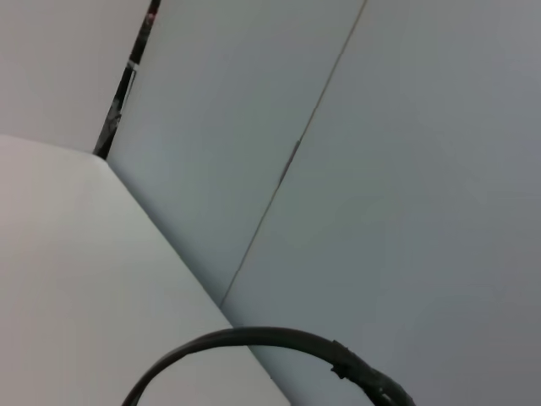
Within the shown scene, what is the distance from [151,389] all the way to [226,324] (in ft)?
0.464

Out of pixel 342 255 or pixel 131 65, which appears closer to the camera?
pixel 342 255

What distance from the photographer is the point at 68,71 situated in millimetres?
738

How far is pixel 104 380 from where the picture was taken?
38.2 centimetres

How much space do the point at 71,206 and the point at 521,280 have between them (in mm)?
495

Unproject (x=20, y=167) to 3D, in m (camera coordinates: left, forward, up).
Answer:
(0.325, 0.657, 0.047)

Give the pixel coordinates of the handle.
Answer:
(254, 339)

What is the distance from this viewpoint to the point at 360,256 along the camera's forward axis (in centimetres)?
43.5

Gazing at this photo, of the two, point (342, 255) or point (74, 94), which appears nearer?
point (342, 255)

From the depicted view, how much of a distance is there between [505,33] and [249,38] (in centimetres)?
30.4

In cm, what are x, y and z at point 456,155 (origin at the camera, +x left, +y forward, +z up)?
(-13.4, 38.3, 3.6)

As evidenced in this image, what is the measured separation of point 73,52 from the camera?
0.729m

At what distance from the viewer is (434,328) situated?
0.379 m

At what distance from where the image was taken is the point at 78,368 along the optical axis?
0.381m

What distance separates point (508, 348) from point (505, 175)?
0.379 feet

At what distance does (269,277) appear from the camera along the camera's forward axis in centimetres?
51.5

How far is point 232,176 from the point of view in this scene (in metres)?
0.581

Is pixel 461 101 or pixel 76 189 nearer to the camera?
pixel 461 101
